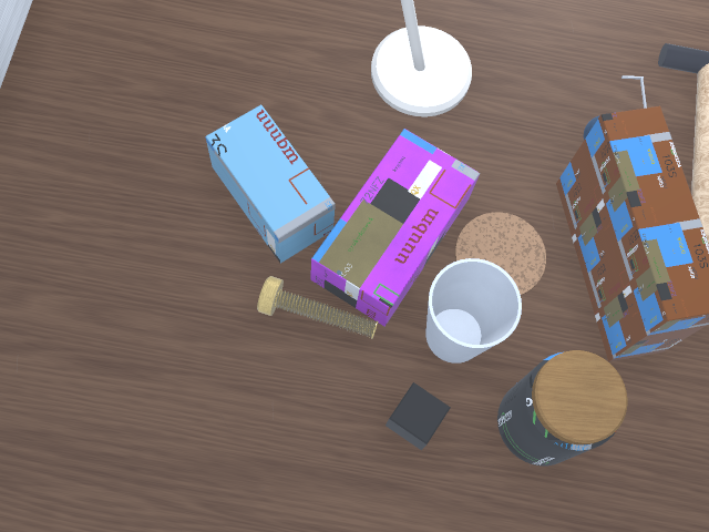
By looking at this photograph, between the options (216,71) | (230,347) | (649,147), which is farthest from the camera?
(216,71)

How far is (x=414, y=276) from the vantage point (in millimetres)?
846

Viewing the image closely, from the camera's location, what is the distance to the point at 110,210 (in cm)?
88.8

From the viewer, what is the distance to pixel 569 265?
896mm

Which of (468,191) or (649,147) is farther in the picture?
(468,191)

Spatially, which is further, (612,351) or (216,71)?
(216,71)

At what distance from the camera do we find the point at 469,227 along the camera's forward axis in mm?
900

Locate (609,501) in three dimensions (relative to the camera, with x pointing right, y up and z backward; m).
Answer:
(0.246, -0.227, -0.815)

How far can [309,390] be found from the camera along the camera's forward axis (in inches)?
32.89

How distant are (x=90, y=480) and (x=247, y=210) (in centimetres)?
30.3

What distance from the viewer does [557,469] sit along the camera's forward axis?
82.3cm

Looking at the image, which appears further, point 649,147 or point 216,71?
point 216,71

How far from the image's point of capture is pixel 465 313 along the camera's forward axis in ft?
2.845

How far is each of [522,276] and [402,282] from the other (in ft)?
0.487

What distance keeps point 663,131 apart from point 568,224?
15.9 centimetres

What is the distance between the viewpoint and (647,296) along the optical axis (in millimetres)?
751

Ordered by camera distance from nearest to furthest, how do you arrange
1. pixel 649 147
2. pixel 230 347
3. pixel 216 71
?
pixel 649 147, pixel 230 347, pixel 216 71

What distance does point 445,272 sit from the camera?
0.770 meters

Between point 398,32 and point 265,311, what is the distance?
362 mm

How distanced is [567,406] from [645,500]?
190 millimetres

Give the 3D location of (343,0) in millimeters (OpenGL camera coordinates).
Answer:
(-12, 312, -994)

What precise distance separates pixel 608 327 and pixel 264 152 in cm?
38.6

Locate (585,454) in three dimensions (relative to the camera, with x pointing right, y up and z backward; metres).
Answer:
(0.226, -0.185, -0.829)
